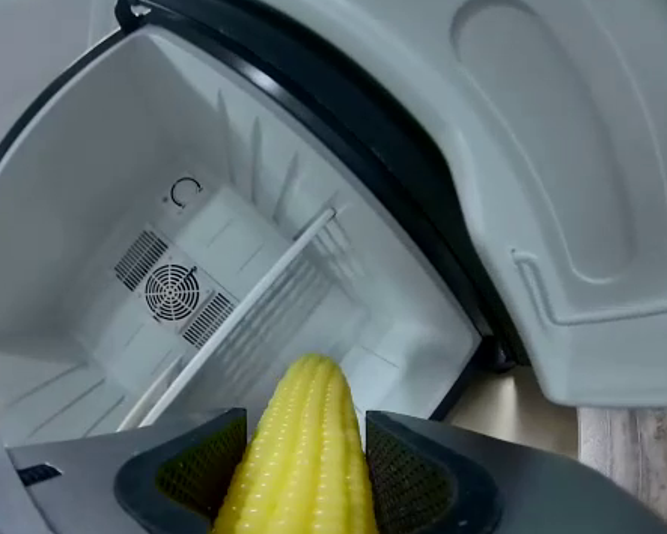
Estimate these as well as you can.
Is the surface at (274, 479) in front of the surface at (289, 226), as seen from the camera?
yes

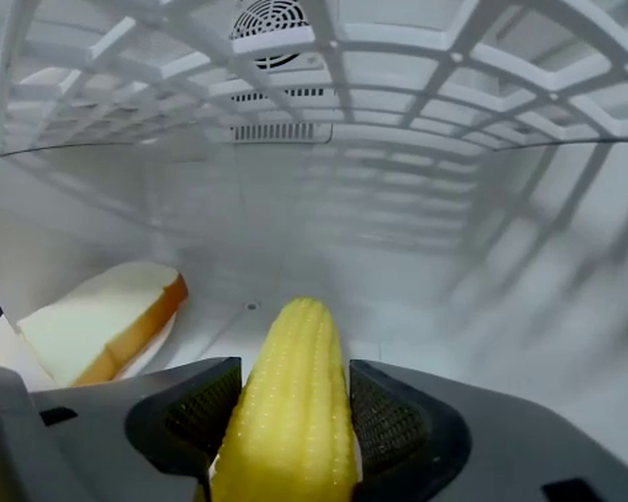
Is the surface at (381, 168) in front of the surface at (293, 294), as seen from the camera?
yes

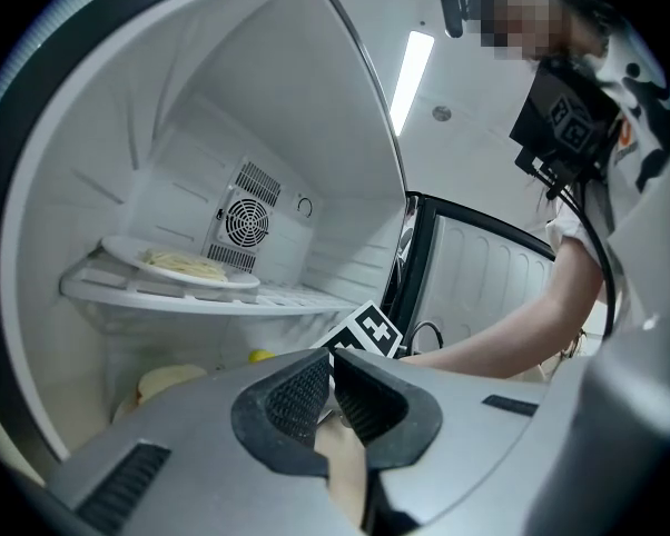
Is the surface at (276, 387) in front of the round fan grille located at (239, 218), as seen from the camera?
yes

